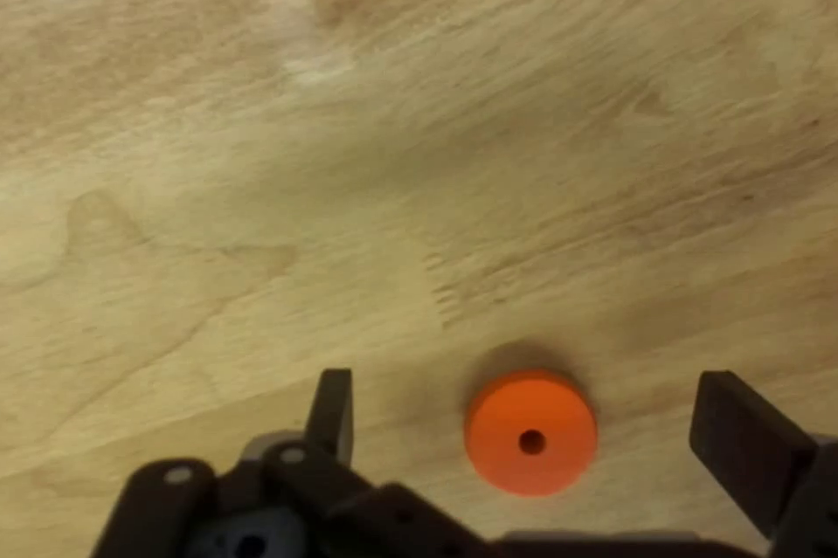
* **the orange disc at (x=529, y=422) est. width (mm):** 36
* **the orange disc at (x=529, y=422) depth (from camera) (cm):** 17.6
